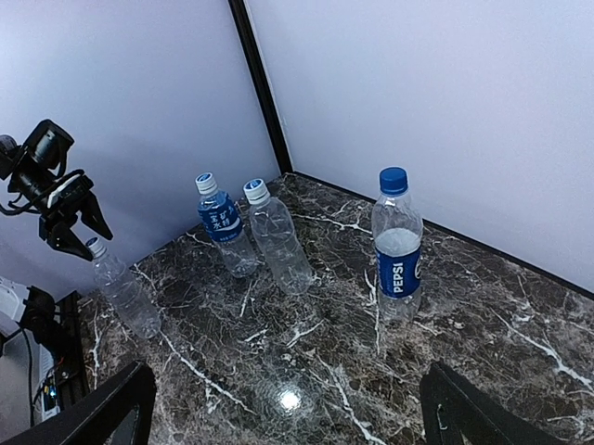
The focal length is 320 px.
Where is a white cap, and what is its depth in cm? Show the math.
Location: (256, 192)
Endpoints: (250, 180), (261, 202)
Size in the image = √((261 − 250)² + (202 − 180)²) = 25 px
Actual size ≈ 3.4 cm
Distance from the camera = focal length × actual size / size in the image = 320 × 3.4 / 25 = 43.5 cm
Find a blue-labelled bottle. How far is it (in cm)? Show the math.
Location: (224, 224)
Endpoints: (208, 232), (240, 217)
Size in the image = √((240 − 208)² + (232 − 217)²) = 35 px
Actual size ≈ 6.2 cm
Distance from the camera = focal length × actual size / size in the image = 320 × 6.2 / 35 = 56.7 cm
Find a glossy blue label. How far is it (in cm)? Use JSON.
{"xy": [399, 273], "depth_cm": 36.9}
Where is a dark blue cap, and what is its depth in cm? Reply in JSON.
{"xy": [393, 176], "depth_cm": 31.9}
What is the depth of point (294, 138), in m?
0.889
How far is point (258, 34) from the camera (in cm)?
74.7
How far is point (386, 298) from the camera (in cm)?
41.2
